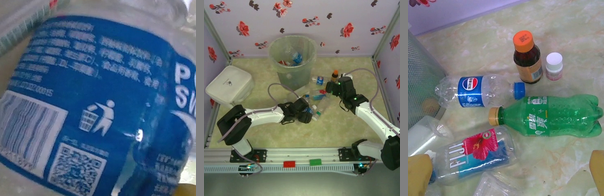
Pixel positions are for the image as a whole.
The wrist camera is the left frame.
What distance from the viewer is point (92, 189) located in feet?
0.238

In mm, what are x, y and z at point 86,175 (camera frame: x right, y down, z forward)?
(-3, 20, 72)

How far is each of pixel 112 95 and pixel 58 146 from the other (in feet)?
0.063

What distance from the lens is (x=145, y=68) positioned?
0.255ft

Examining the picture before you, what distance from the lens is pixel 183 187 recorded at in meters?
0.093

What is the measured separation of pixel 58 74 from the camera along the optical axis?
0.078 m

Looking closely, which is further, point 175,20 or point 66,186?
point 175,20

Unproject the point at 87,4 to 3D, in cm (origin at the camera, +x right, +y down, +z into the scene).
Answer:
(-0.3, -3.0, 8.9)

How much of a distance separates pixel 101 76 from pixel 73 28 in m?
0.018

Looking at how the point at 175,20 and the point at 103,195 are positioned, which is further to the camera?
the point at 175,20

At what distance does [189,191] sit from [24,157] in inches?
1.99

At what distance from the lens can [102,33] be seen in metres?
0.080

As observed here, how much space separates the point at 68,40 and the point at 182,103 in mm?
37

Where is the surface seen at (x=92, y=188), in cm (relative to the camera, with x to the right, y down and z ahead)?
(-0.2, 2.3, 7.3)

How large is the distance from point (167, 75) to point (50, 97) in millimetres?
32

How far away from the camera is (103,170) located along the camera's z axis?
0.236ft

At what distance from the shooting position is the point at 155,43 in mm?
80

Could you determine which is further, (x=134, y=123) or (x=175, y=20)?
(x=175, y=20)

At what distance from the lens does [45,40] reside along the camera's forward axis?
0.281 ft

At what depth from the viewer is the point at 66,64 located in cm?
7.8

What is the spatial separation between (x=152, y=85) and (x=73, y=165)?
29 millimetres
